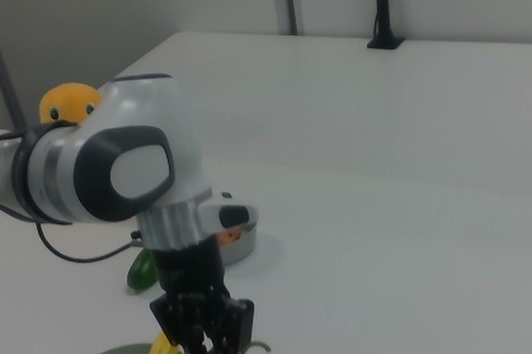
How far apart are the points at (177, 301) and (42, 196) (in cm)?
21.2
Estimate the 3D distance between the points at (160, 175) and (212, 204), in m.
0.081
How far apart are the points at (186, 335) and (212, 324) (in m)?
0.045
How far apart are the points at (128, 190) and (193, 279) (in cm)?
14.6
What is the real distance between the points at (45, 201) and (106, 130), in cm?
9.2
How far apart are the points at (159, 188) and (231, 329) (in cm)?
18.4
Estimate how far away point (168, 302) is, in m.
0.893
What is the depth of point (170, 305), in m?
0.884
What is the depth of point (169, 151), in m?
0.776
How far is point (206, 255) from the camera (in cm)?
82.6
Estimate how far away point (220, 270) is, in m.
0.844
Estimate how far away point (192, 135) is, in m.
0.801
